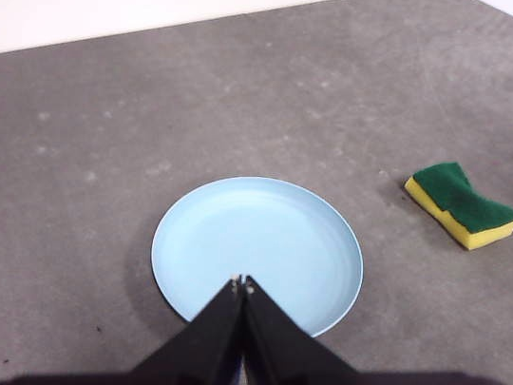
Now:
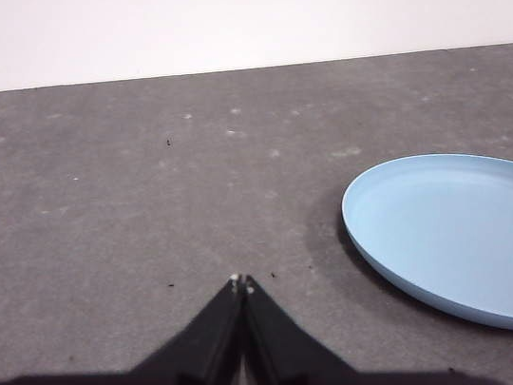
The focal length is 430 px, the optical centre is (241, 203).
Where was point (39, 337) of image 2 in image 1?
out of view
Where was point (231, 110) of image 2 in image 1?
[39, 115]
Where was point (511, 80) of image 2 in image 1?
[298, 59]
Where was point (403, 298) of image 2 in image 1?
hidden
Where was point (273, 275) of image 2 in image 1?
[98, 329]
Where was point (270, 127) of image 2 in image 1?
[83, 139]
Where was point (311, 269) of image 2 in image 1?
[130, 315]
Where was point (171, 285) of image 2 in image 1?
[6, 361]
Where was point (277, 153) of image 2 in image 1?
[93, 176]
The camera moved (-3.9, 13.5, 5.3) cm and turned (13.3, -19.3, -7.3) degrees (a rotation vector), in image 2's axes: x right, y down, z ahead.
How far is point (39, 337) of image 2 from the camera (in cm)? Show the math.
Same point in image 1: out of view, so can't triangulate
Depth by eye ≈ 27.4 cm
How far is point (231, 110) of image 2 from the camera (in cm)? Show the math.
Same point in image 1: (39, 115)
Lens distortion: small
Without the rotation = (39, 115) rotated by (-13.3, 19.3, 7.3) degrees = (205, 206)
Shift in y = 206 − 110 = 96 px
Pixels from centre = 206 − 203 = 3 px
Depth = (focal length × move down − pixels from centre × move ahead) ÷ shift = (430 × 13.5 − 3 × 5.3) ÷ 96 = (5805 − 15.9) ÷ 96 = 5789.1 ÷ 96 = 60.3 cm
